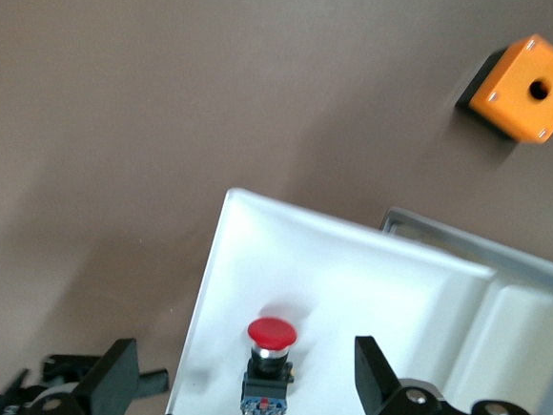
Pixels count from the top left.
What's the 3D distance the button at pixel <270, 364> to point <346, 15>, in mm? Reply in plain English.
Just about 363 mm.
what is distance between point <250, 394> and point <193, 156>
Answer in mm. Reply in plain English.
Roughly 261 mm.
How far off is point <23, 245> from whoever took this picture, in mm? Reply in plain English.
Roughly 438 mm.
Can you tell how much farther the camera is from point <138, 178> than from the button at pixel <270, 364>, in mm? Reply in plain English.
Roughly 153 mm farther from the camera.
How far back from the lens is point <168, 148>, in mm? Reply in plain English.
The camera is 424 mm from point <168, 148>.
